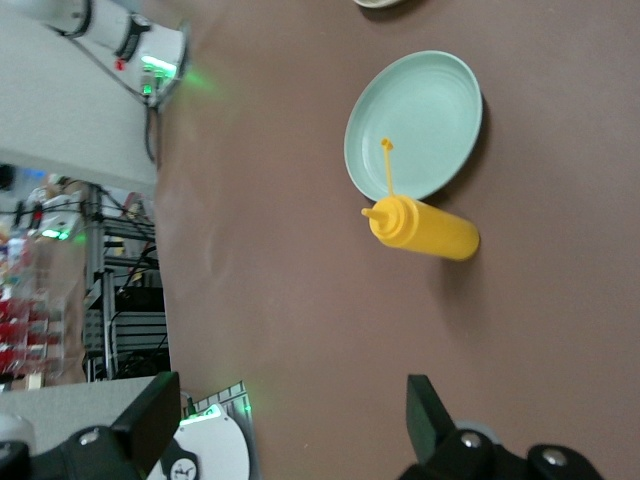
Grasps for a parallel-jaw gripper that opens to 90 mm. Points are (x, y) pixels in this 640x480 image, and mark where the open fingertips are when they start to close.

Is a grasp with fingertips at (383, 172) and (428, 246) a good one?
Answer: No

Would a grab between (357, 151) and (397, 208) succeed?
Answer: No

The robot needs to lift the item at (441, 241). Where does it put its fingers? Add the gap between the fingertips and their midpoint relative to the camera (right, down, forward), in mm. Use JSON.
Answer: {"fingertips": [[371, 184], [416, 256]], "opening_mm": 84, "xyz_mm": [60, -21, 334]}

